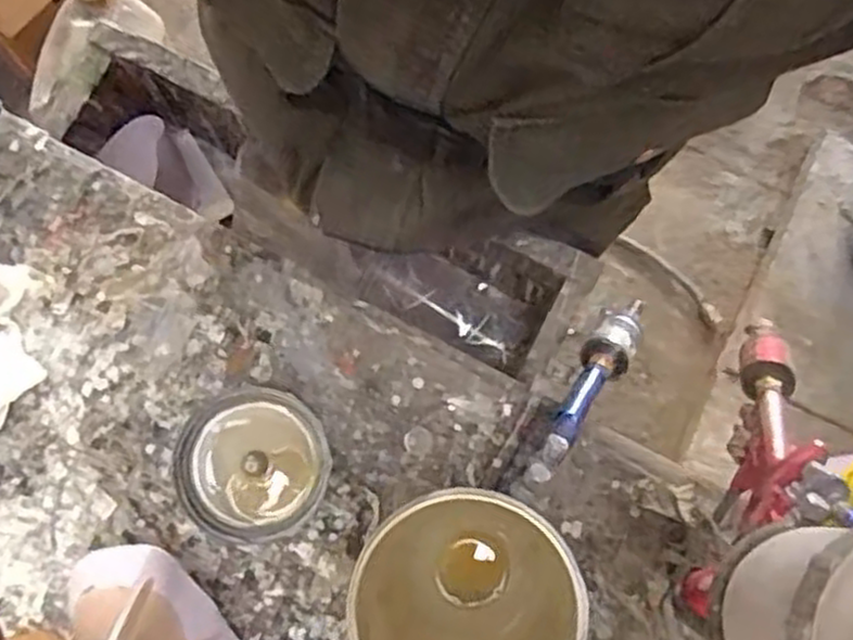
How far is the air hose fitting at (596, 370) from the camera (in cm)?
56.1
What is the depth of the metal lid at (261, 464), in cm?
56.1
